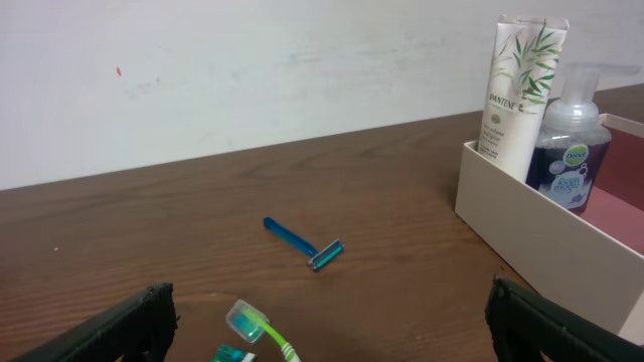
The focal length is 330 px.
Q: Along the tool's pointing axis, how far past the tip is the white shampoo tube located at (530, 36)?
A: Approximately 21.5 cm
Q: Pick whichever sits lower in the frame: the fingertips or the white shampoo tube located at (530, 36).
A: The fingertips
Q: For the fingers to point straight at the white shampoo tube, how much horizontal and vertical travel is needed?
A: Right 16.6 cm / up 6.2 cm
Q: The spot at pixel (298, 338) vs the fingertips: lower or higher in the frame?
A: Lower
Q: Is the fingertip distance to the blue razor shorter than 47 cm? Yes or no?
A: Yes
